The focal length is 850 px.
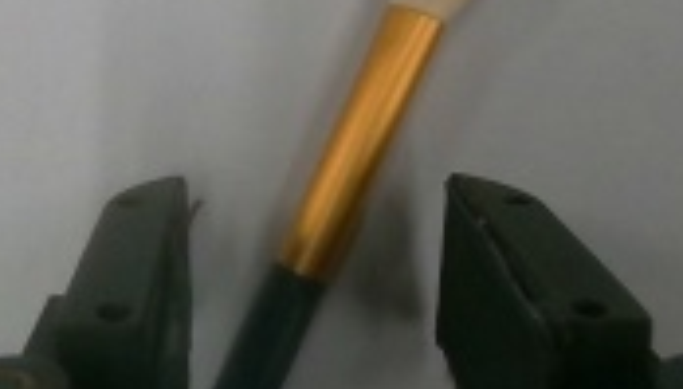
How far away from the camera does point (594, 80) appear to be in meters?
0.116

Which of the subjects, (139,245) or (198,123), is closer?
(139,245)

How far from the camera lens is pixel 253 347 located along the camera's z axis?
10.2cm

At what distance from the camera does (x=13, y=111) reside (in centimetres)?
10.5

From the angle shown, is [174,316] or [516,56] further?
[516,56]

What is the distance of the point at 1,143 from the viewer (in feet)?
0.346

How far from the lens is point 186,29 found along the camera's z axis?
0.353 feet

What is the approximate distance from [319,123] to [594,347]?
0.053m

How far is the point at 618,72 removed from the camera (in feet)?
0.382

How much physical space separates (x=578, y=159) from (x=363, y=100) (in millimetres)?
31

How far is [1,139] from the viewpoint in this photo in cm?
10.6

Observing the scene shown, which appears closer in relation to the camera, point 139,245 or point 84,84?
point 139,245

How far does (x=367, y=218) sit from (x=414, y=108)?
0.016m

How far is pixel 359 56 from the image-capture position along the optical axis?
0.111 metres

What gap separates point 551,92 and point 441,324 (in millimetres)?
38

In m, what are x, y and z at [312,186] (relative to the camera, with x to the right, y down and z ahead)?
(-0.004, -0.001, 0.109)

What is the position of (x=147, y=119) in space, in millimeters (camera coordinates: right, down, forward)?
(-25, -10, 108)

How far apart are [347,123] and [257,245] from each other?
0.065 feet

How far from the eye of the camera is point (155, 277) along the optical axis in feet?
0.249

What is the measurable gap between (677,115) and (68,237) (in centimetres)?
8.2

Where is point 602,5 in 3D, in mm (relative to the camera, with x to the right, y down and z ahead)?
(33, -25, 115)
